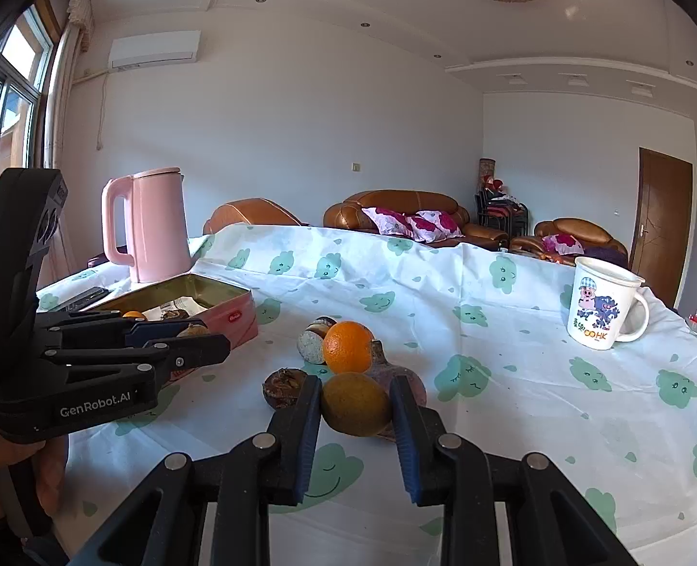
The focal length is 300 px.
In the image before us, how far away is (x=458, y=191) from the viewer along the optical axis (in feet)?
13.16

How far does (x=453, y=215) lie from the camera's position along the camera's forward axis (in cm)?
349.2

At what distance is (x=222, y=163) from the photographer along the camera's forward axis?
2.25 m

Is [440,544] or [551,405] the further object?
[551,405]

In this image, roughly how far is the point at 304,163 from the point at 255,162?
1.607 ft

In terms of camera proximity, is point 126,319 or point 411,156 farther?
point 411,156

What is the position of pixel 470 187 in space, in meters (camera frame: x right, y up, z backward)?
(1.862, 1.513, -4.157)

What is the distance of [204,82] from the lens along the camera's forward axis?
6.289ft

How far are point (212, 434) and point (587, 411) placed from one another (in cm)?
29.3

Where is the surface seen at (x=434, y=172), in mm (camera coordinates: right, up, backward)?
(1142, 1501, -3668)

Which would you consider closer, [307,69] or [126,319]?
[126,319]

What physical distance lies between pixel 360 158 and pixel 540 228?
2.53 m

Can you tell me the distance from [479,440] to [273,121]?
286.5 cm

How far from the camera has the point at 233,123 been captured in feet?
7.20

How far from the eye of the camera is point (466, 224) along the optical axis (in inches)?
138.86

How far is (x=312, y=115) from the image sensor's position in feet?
8.49

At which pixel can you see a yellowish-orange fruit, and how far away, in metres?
[355, 403], 0.102 metres

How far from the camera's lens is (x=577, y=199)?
306.7 centimetres
